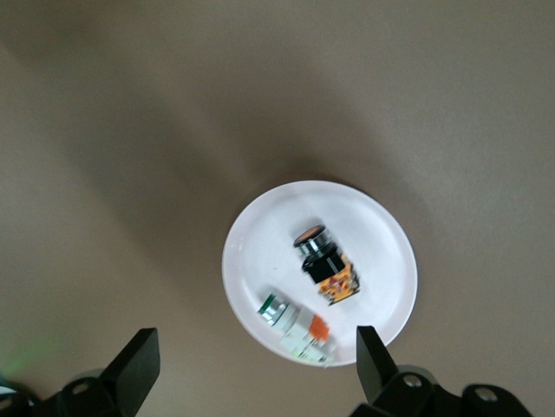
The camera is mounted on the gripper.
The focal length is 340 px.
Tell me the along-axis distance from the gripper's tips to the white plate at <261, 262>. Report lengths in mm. 179mm ahead.
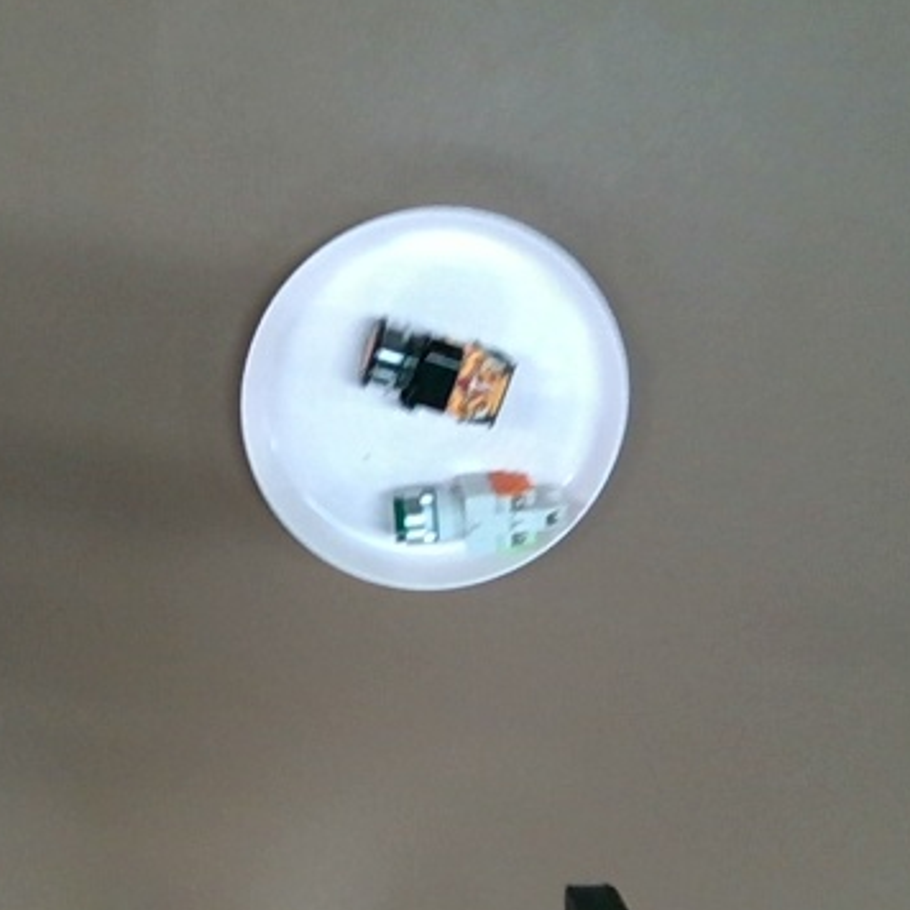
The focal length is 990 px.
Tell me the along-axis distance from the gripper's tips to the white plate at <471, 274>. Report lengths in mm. 317mm ahead.
